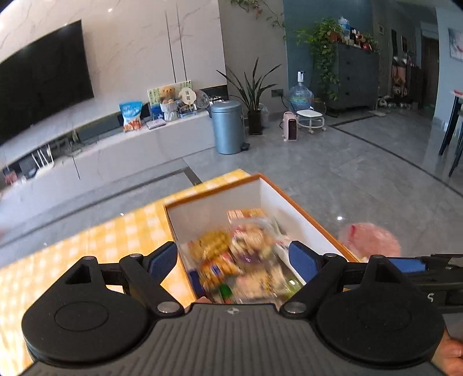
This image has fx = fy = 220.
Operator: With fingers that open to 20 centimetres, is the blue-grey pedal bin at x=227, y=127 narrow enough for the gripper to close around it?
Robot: no
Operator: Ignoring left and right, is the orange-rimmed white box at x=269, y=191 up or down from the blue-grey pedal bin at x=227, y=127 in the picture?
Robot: down
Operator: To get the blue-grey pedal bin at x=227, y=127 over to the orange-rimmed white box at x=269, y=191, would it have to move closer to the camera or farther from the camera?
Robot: closer
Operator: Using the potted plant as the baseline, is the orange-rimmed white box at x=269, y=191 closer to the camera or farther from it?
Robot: closer
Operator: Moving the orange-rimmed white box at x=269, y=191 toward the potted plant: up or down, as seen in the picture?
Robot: up
